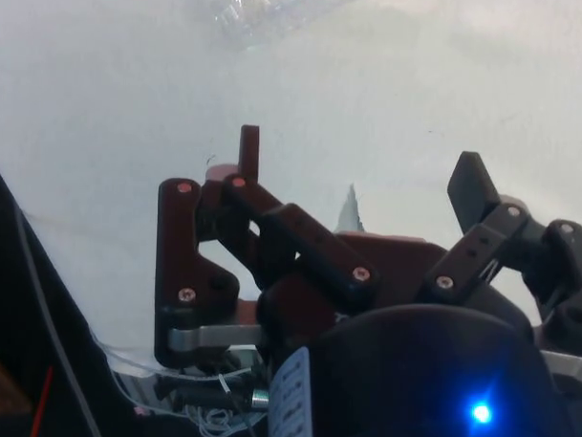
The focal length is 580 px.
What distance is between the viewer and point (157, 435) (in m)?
1.034

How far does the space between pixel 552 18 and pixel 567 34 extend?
22mm

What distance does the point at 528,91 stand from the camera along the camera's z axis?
552 millimetres

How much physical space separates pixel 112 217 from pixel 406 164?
0.332m

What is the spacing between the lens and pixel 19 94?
0.544 metres

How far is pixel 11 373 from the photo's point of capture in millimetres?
988

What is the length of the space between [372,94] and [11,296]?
73.1 centimetres

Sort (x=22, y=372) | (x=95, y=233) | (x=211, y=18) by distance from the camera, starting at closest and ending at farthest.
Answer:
(x=211, y=18) → (x=95, y=233) → (x=22, y=372)

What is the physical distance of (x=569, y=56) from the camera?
528 mm

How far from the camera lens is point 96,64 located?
52.4cm

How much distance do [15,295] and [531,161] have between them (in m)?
0.824

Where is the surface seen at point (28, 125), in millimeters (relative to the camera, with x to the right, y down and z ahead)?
(-254, -90, 569)

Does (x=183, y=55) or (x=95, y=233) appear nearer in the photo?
(x=183, y=55)

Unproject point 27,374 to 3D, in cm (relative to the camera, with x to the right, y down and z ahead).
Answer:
(-47.6, 28.1, 104.9)

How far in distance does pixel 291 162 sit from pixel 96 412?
0.715m

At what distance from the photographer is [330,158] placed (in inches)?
23.76

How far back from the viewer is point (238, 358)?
863mm

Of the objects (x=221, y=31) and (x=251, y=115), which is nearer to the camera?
(x=221, y=31)

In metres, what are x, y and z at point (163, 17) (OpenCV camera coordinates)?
(-0.107, -0.168, 0.495)

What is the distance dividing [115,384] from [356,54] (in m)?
0.758

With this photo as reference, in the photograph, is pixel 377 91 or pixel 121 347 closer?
pixel 377 91

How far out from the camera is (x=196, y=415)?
959mm

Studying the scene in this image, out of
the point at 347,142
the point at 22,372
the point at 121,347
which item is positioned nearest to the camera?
the point at 347,142
